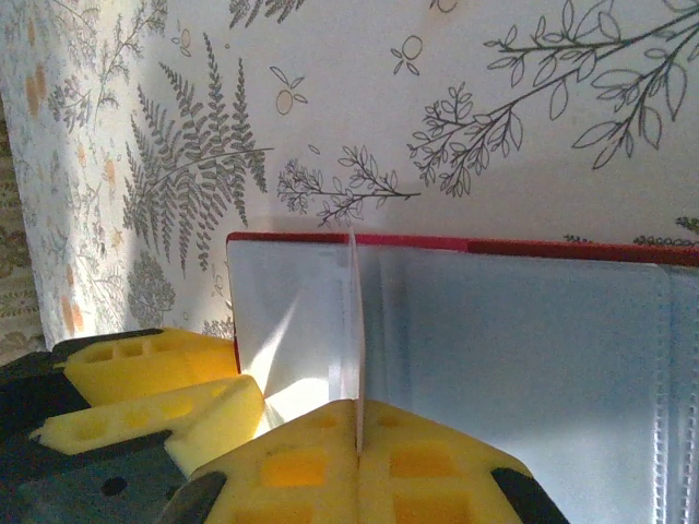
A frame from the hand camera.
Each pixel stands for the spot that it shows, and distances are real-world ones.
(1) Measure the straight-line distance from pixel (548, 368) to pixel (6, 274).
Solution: 66.9 centimeters.
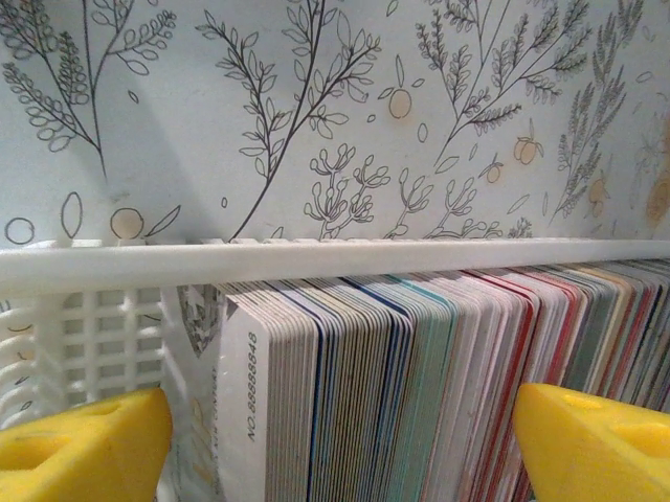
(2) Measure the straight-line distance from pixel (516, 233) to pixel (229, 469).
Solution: 14.9 centimeters.
